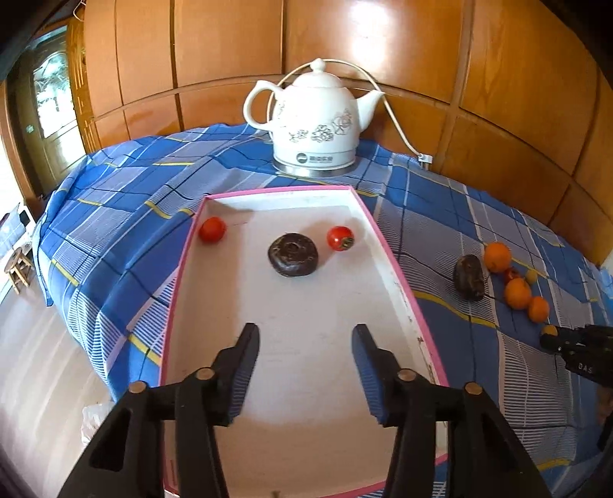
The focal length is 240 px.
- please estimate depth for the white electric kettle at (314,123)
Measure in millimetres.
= 297
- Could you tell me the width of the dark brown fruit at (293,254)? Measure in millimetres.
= 43
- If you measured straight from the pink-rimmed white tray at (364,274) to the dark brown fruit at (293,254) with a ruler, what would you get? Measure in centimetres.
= 7.1
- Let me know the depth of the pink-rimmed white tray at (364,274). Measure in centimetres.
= 22.1
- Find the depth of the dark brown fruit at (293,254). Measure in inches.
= 8.2
